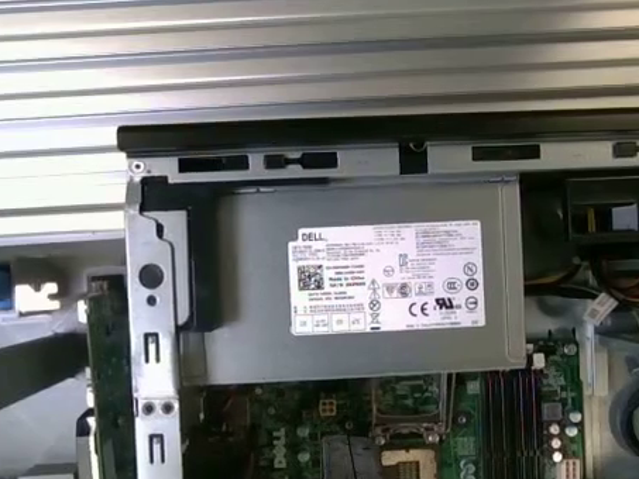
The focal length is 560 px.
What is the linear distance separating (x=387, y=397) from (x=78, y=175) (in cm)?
25.6

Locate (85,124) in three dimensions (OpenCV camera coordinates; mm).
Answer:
(-159, -78, 381)

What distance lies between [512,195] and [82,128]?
0.949ft

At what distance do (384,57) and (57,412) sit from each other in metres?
0.324

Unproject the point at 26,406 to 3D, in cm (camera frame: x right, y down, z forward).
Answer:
(-19.7, 11.2, 36.0)

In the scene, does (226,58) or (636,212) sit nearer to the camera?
(636,212)

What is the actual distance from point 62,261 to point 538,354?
1.036 feet

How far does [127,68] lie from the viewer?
0.383 metres

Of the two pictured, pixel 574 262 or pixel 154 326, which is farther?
pixel 574 262

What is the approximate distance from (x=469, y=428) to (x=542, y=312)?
0.094 m

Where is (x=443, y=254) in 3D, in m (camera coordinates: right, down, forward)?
(0.050, 0.006, 0.224)

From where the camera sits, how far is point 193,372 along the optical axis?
217mm

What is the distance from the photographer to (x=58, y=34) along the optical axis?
38.4 cm

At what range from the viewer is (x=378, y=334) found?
0.726 feet

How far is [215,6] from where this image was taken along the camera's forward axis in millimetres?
387

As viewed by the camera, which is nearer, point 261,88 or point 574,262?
point 574,262

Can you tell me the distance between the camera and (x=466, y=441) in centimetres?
36.0

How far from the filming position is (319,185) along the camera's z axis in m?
0.224

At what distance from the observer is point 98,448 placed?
28.8 centimetres

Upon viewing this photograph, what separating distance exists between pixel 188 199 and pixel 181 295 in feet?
0.119

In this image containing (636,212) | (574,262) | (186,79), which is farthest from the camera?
(186,79)

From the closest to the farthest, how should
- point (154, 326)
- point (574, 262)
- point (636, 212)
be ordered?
point (154, 326)
point (636, 212)
point (574, 262)

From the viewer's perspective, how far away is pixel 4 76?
382 mm
